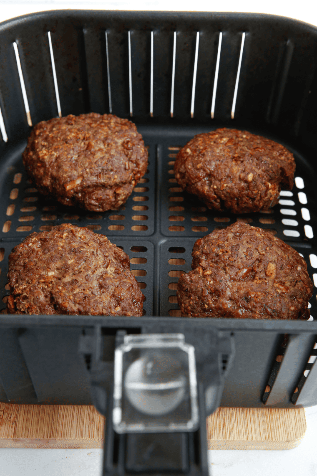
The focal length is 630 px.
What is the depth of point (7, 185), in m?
0.543
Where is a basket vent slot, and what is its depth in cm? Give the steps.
Pixel: (23, 84)
Opposite edges: (14, 41), (30, 126)
Size in pixels = √((30 - 14)² + (126 - 41)²) = 86 px
Real size ≈ 7.5 cm
Depth = focal length × real size / size in pixels = 630 × 7.5 / 86 = 54.9 cm
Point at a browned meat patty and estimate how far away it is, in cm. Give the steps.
Pixel: (71, 275)
Opposite edges: (8, 267), (138, 285)
Size in pixels = √((138 - 8)² + (285 - 267)²) = 131 px
Real size ≈ 9.0 cm
Depth = focal length × real size / size in pixels = 630 × 9.0 / 131 = 43.3 cm
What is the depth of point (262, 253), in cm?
45.2
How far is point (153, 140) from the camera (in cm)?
57.8
